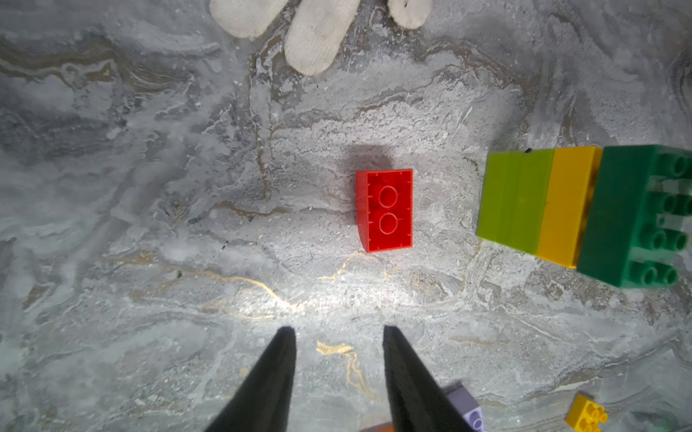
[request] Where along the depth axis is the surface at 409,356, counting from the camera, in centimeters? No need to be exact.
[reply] 8
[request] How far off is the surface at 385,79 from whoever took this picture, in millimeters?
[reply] 164
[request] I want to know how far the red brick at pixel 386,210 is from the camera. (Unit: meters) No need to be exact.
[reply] 0.16
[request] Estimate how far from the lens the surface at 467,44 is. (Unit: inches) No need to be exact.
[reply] 7
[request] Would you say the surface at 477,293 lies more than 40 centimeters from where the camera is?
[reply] no
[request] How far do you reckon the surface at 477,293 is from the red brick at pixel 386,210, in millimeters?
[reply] 121
